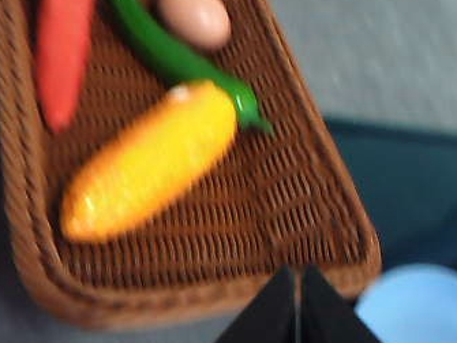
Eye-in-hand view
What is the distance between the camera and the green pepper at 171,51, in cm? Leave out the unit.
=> 41.5
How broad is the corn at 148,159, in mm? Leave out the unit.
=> 47
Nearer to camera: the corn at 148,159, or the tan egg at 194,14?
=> corn
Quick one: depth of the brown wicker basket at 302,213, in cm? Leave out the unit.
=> 38.7
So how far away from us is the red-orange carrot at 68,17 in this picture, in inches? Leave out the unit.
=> 14.4
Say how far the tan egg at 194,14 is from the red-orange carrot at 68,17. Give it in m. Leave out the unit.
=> 0.100
